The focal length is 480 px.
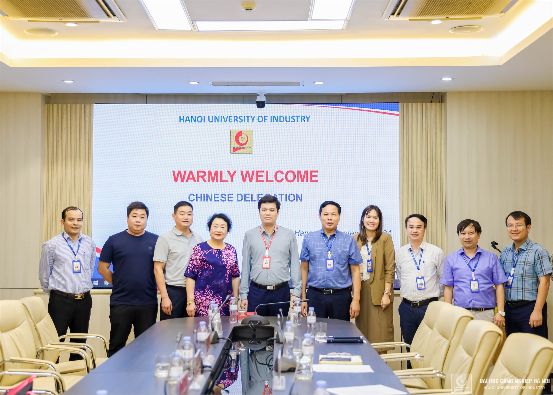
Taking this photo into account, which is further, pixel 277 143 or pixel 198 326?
pixel 277 143

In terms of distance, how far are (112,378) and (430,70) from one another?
4.44 meters

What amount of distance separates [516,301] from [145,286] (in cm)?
387

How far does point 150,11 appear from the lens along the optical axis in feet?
14.5

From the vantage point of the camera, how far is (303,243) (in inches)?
204

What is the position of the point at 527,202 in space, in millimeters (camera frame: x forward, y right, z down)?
(6051, 3157, 61)

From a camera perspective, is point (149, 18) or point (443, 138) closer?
point (149, 18)

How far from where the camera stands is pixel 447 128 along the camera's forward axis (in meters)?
6.17

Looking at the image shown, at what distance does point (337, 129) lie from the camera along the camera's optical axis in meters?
6.37

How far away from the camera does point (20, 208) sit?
20.3ft

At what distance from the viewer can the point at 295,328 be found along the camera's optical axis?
3572 mm

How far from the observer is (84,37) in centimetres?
512

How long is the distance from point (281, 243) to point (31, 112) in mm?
3830

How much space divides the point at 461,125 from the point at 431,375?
155 inches

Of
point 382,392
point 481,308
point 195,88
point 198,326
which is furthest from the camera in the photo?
point 195,88

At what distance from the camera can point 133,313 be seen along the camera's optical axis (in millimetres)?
4914

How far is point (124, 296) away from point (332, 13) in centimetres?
346

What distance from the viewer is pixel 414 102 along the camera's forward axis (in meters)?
6.48

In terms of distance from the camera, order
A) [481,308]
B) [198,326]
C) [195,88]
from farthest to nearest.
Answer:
[195,88], [481,308], [198,326]

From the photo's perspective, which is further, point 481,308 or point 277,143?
point 277,143

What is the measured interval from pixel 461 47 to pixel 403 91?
1115 millimetres

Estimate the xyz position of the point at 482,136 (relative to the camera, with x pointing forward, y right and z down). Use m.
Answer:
(6.12, 2.62, -0.77)

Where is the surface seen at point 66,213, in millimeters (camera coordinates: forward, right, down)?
(5105, -2230, 170)
